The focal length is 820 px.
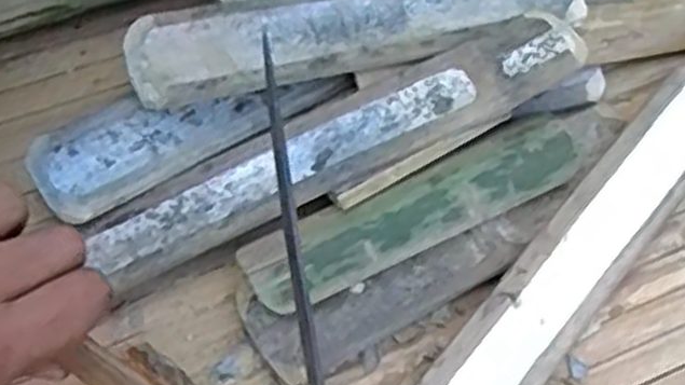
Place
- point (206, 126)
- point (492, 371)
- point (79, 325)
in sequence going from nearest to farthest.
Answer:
point (79, 325) < point (492, 371) < point (206, 126)

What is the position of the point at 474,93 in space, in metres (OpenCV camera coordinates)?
(0.086, -0.065, 0.530)

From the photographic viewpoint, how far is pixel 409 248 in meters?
0.50

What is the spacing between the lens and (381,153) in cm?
52.1

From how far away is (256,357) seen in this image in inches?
19.84

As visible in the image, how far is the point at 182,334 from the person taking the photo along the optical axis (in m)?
0.51

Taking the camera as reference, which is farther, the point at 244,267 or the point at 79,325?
the point at 244,267

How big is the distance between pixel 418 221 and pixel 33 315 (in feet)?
0.87

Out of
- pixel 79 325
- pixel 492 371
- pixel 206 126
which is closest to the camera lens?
pixel 79 325

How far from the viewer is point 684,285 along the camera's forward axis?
52.8cm

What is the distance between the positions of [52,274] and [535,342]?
30.0 centimetres

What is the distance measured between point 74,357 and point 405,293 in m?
0.24

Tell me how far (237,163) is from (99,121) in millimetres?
91

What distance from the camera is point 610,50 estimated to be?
585mm

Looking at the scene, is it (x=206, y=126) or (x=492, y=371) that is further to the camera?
(x=206, y=126)

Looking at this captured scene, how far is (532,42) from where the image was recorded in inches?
21.18

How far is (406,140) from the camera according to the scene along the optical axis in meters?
0.52

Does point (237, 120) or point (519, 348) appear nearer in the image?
point (519, 348)

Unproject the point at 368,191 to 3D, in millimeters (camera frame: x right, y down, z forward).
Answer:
(16, -1, 512)

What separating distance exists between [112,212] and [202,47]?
11.9cm

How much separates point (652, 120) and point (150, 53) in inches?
13.07

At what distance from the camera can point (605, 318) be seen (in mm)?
518

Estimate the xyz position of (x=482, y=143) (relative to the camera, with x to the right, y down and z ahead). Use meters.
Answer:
(0.091, -0.032, 0.529)
